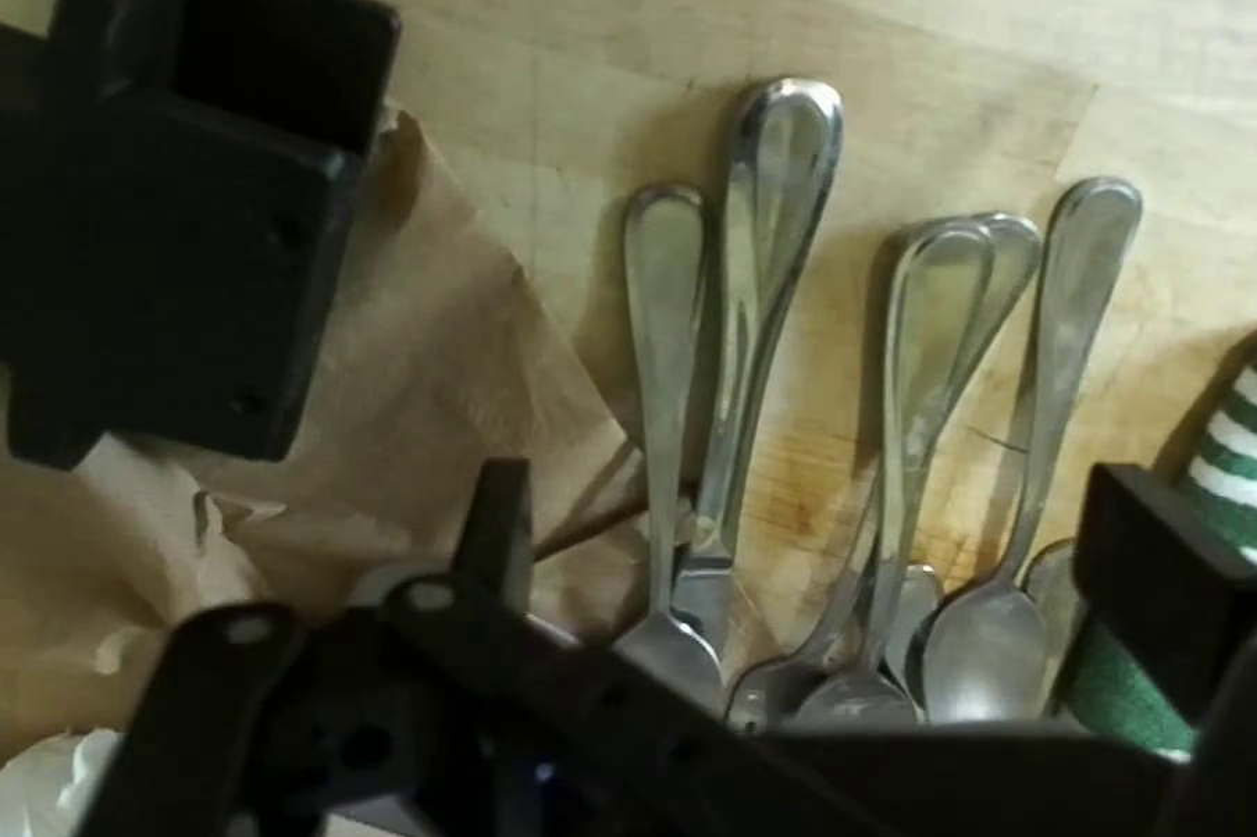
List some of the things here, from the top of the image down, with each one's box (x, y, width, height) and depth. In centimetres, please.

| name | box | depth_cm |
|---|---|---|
| metal spoon | [673, 78, 170, 577] | 21.3 |
| metal spoon | [922, 178, 220, 544] | 28.5 |
| metal spoon | [616, 185, 106, 525] | 22.2 |
| metal spoon | [884, 213, 159, 482] | 23.0 |
| metal spoon | [794, 220, 199, 511] | 23.0 |
| metal spoon | [726, 501, 150, 233] | 28.8 |

